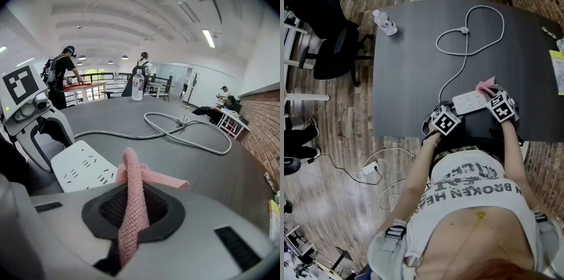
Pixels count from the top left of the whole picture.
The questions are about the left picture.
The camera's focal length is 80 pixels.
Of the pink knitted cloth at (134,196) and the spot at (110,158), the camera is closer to the pink knitted cloth at (134,196).
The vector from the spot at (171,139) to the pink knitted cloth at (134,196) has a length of 8.3 inches.
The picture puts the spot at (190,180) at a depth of 5.9 inches.
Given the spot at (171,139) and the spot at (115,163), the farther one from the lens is the spot at (171,139).
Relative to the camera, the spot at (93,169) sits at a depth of 4.6 inches.
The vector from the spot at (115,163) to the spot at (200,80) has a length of 209.5 inches.
